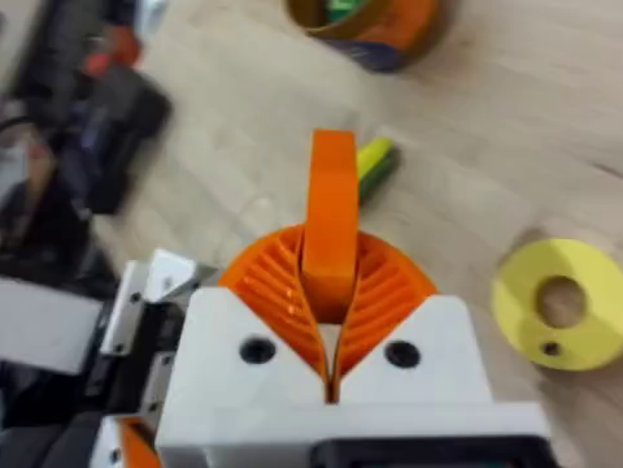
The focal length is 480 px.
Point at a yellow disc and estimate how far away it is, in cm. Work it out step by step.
Position in the image: (576, 349)
Edges: (564, 239), (564, 368)
Size in the image = 368 − 239 = 129 px
Actual size ≈ 8.9 cm
Distance from the camera = focal length × actual size ÷ size in the image = 480 × 8.9 ÷ 129 = 33.1 cm
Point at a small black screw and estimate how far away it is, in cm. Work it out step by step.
Position in the image: (256, 349)
Edges: (240, 350), (275, 350)
Size in the image = 275 − 240 = 35 px
Actual size ≈ 1.1 cm
Distance from the camera = focal length × actual size ÷ size in the image = 480 × 1.1 ÷ 35 = 15.1 cm
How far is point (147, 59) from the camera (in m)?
0.920
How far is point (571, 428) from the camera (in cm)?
31.4
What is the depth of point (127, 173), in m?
0.830
